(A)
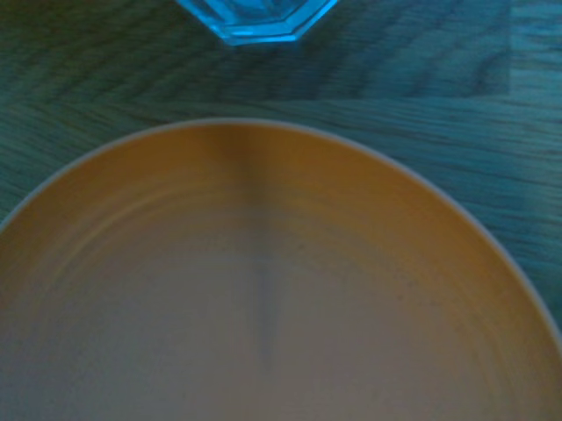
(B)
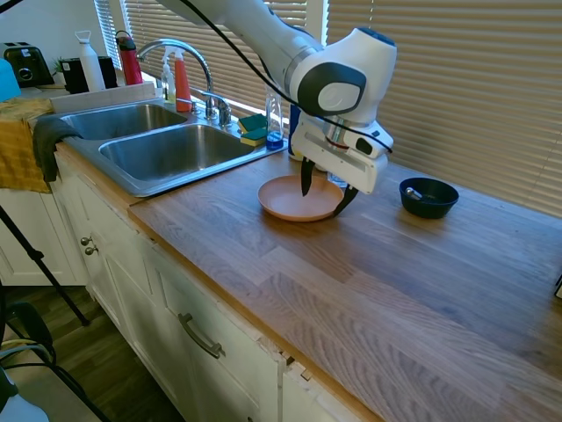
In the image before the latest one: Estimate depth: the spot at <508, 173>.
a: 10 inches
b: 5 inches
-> b
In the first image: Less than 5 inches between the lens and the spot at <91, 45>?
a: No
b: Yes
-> a
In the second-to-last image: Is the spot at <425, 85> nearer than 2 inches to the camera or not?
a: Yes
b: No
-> b
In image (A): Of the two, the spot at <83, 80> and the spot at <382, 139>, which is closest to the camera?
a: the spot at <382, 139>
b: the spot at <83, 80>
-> a
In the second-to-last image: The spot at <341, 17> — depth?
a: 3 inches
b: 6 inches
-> b
